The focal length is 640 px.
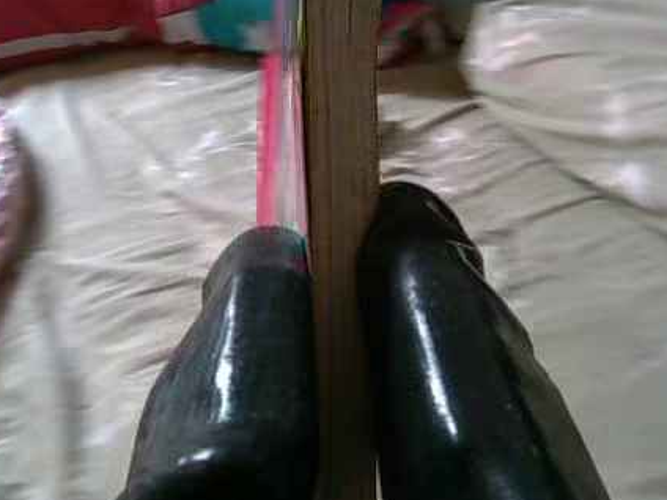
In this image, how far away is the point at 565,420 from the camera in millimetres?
64

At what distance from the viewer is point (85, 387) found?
1.502 feet

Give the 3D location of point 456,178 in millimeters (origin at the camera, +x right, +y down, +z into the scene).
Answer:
(118, -70, 614)

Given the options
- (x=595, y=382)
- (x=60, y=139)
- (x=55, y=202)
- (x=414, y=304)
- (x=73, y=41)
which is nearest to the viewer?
(x=414, y=304)

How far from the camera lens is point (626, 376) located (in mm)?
432

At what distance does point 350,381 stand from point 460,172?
22.26 inches

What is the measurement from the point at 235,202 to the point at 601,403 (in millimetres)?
363

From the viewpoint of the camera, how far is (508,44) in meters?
0.650

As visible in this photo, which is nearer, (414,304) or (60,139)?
(414,304)

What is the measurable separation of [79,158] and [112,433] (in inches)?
14.66

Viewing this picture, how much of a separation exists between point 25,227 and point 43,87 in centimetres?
30.2

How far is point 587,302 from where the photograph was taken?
0.484m

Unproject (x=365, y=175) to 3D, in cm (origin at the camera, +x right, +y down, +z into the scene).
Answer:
(0.4, -0.9, 7.9)

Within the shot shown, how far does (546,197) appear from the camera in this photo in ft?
1.908

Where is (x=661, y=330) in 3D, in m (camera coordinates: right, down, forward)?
(0.232, 0.057, 0.457)

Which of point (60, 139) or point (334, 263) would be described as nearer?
point (334, 263)

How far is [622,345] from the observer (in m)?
0.452

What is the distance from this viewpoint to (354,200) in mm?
78

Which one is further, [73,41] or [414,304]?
[73,41]

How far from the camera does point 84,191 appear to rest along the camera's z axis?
0.641 m

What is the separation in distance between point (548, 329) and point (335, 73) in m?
0.431

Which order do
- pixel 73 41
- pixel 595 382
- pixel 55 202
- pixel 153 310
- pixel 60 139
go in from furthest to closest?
pixel 73 41 > pixel 60 139 > pixel 55 202 > pixel 153 310 > pixel 595 382
